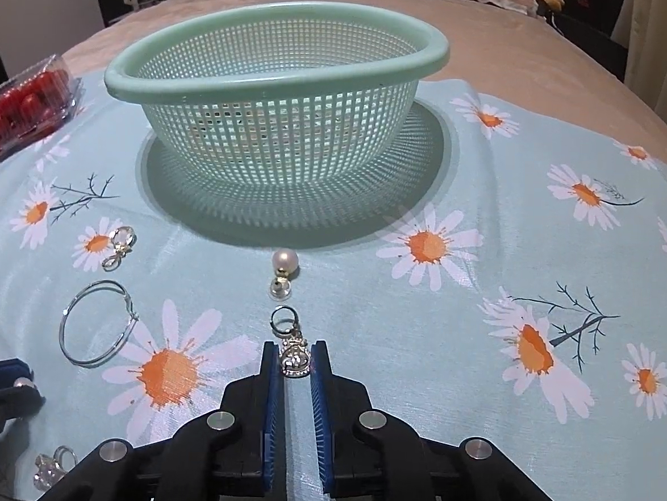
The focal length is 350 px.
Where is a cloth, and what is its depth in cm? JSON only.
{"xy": [520, 281], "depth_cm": 14.2}
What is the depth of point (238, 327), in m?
0.141
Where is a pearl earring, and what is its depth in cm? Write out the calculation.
Pixel: (283, 259)
Endpoints: (281, 300), (286, 248)
Size in the image = √((286 − 281)² + (300 − 248)²) = 52 px
Real size ≈ 2.4 cm
Distance from the camera = focal length × real size ÷ size in the image = 350 × 2.4 ÷ 52 = 16.2 cm
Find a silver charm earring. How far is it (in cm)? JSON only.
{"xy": [293, 359], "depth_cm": 12.8}
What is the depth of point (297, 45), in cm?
26.5
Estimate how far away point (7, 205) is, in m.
0.215
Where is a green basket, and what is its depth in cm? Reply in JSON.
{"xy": [277, 94], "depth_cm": 11.8}
